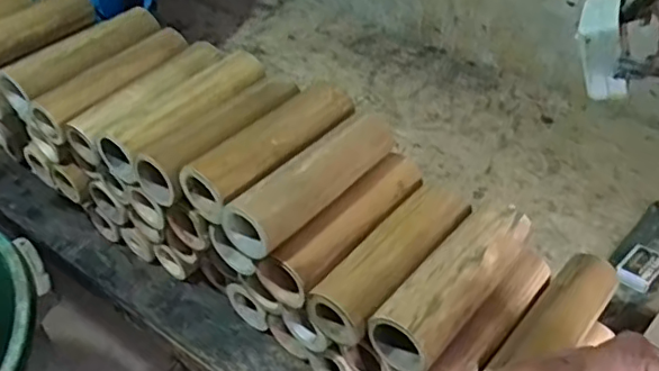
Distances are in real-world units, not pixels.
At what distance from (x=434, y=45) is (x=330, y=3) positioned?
0.755 feet

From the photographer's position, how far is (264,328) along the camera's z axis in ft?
2.09

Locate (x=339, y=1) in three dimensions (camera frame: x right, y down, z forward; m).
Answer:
(0.018, -0.345, 1.173)

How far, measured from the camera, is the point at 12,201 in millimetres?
792

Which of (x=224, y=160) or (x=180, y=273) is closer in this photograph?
(x=224, y=160)

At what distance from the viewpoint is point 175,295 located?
68.7 cm

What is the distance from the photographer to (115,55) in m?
0.68

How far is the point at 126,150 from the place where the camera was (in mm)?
562

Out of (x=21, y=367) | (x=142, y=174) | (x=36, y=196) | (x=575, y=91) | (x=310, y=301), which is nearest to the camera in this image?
(x=310, y=301)

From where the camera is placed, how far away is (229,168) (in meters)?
0.52

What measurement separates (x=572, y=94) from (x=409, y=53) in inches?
10.66

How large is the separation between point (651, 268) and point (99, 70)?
0.63m

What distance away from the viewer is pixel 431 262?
0.51 metres

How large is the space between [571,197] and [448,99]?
0.816 feet

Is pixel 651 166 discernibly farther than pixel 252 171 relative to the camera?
Yes

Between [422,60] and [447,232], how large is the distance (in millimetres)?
554

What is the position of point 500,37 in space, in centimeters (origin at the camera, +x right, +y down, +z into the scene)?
(27.4, -23.6, 99.8)

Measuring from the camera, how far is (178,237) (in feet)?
2.06

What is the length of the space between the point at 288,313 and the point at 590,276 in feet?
0.92

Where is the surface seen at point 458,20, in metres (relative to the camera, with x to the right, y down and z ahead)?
(0.213, -0.273, 1.036)

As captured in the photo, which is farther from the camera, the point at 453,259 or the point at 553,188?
the point at 553,188

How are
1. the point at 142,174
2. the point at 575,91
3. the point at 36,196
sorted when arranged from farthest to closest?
the point at 575,91, the point at 36,196, the point at 142,174

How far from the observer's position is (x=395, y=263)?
52.2 centimetres
